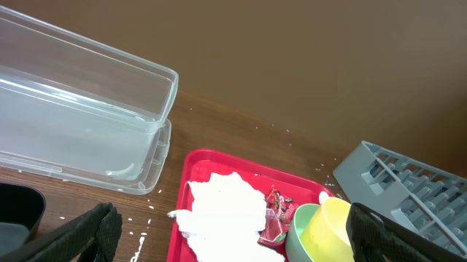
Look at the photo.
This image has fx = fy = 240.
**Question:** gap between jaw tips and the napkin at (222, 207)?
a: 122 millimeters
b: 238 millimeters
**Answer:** b

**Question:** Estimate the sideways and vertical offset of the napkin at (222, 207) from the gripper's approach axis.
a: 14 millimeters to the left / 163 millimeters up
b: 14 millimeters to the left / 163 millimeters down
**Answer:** b

